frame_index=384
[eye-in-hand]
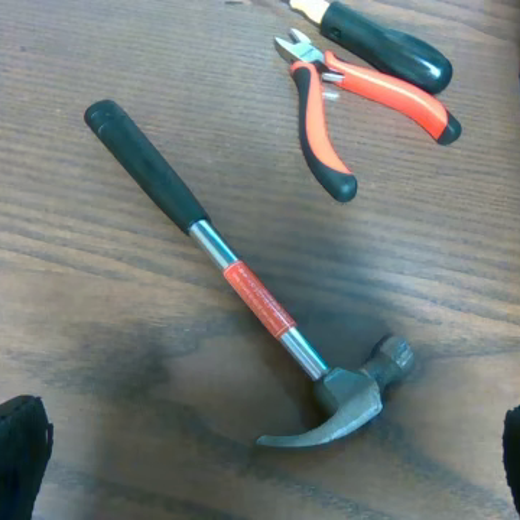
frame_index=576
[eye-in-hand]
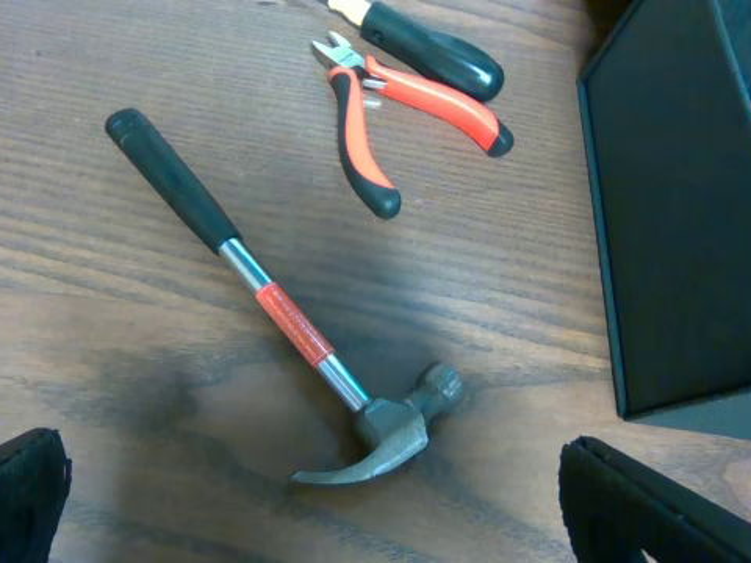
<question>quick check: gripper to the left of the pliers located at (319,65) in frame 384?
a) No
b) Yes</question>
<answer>b</answer>
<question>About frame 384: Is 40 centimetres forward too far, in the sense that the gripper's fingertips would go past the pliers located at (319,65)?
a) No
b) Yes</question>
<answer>b</answer>
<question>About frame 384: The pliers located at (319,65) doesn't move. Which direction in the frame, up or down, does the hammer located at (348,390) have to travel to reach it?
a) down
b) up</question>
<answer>b</answer>
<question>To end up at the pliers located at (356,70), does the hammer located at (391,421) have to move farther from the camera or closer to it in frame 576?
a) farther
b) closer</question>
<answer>a</answer>
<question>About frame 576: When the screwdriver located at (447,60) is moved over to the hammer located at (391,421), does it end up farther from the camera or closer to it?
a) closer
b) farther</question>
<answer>a</answer>
